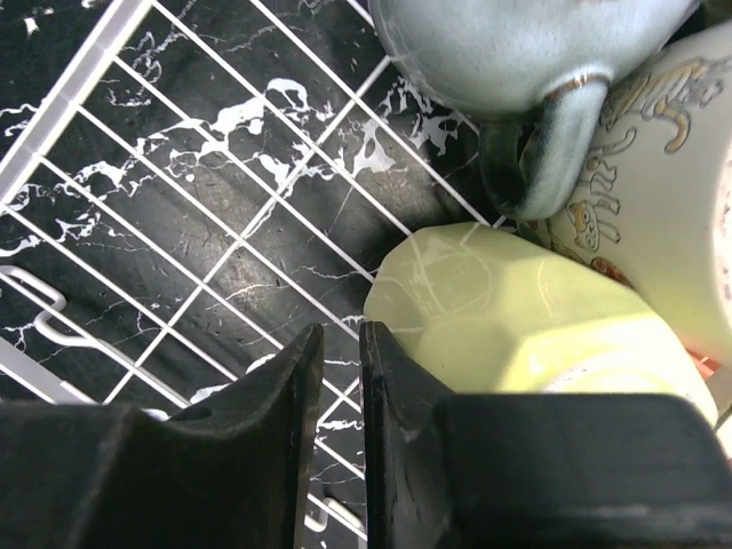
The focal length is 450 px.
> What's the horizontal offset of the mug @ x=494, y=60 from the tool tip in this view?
right 42 mm
